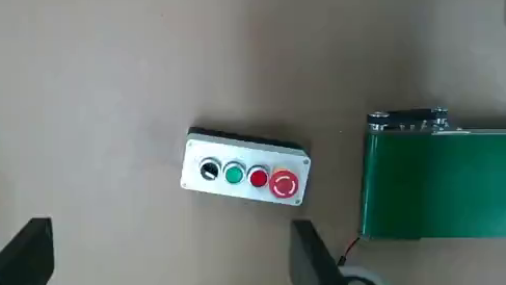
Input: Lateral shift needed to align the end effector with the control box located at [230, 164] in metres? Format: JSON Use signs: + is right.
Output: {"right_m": 0.047}
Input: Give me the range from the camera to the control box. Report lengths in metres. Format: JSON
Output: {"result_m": 0.541}
